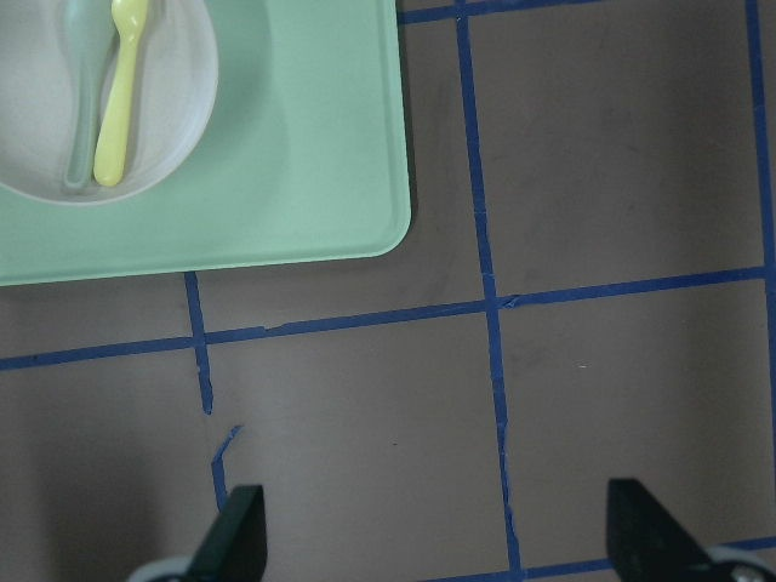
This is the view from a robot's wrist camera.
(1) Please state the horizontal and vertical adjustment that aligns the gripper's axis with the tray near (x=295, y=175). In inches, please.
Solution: 3.6 inches to the left, then 4.8 inches up
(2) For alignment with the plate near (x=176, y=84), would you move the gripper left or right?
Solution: left
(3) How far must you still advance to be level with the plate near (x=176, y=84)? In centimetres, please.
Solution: 30.5 centimetres
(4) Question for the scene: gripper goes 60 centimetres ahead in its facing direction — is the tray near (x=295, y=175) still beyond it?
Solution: no
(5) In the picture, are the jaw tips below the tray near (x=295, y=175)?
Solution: yes
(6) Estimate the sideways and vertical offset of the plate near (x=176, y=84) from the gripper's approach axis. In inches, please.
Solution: 7.3 inches to the left, then 7.6 inches up
